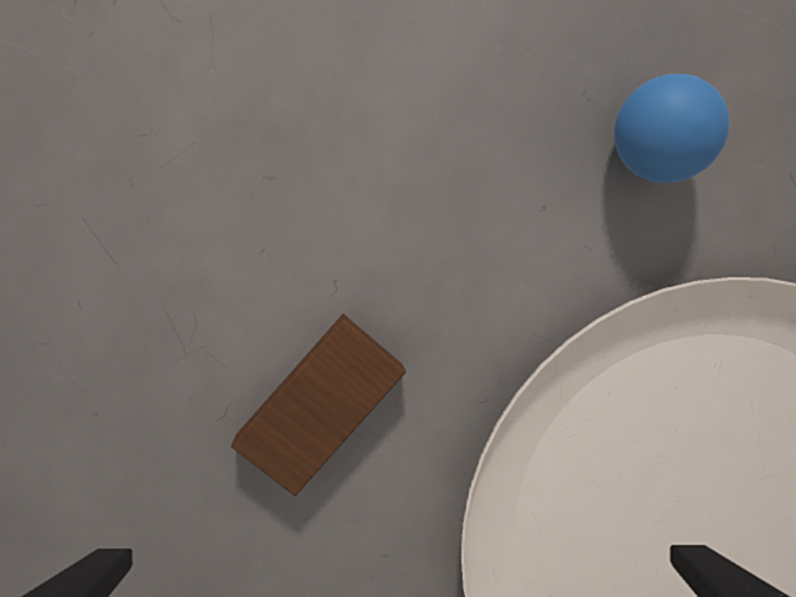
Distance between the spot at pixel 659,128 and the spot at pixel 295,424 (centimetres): 18.5 cm
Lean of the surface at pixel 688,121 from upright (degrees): 78°
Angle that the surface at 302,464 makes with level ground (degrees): 0°
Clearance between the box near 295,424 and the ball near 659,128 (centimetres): 12.5 cm
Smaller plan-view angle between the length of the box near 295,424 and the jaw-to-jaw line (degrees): 48°
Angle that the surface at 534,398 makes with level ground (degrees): 23°
